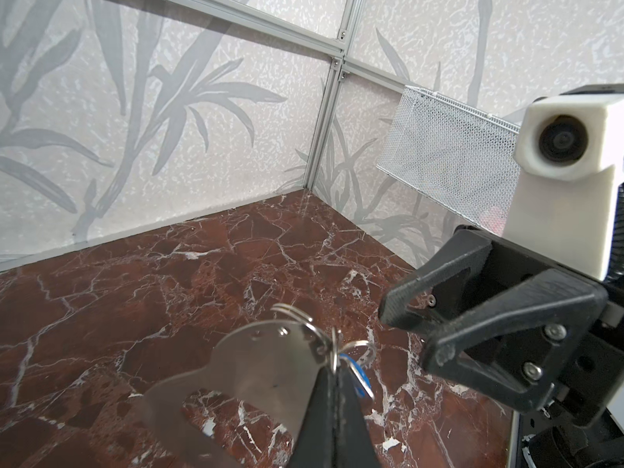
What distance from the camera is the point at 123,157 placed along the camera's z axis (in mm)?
505

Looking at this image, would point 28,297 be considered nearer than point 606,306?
No

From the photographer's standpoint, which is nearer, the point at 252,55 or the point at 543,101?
the point at 543,101

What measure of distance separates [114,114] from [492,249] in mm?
567

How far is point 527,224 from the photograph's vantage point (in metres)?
0.14

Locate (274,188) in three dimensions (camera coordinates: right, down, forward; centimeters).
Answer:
(-11.1, -13.2, 83.2)

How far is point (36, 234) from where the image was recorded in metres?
0.47

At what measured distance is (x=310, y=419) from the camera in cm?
7.0

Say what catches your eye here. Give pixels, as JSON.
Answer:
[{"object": "keyring", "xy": [261, 364]}]

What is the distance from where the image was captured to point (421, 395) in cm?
42.3

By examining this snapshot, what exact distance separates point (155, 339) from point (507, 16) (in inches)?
32.46

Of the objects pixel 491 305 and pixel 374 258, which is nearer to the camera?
pixel 491 305

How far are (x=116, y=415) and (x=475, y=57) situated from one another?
82.8 cm

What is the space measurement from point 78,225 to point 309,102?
0.59 meters

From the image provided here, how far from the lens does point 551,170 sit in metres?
0.12

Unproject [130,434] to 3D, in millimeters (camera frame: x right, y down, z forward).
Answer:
(-202, 210, 315)

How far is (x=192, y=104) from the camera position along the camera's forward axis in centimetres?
54.2

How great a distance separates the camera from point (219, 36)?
0.51m
